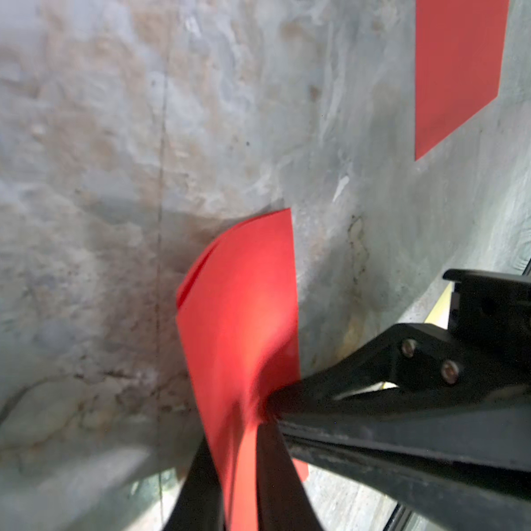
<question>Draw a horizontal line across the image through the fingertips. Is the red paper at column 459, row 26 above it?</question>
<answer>yes</answer>
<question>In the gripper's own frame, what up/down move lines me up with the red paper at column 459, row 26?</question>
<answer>up: 12.2 centimetres</answer>
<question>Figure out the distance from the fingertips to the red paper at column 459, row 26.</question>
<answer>approximately 20.2 centimetres</answer>
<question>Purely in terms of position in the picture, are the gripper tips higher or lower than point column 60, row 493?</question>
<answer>higher</answer>
